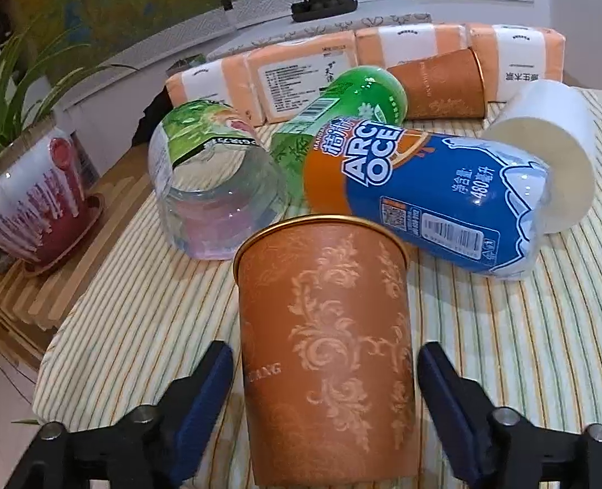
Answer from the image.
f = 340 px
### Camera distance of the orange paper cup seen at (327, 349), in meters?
Approx. 0.094 meters.

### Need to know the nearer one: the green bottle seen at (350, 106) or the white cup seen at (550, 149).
The white cup.

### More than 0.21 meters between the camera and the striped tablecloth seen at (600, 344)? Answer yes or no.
No.

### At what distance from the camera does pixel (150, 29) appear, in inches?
Approx. 58.8 inches.

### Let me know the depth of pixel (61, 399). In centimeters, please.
Approx. 16.8 centimeters.

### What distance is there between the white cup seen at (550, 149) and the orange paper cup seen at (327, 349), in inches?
Approx. 5.6 inches.

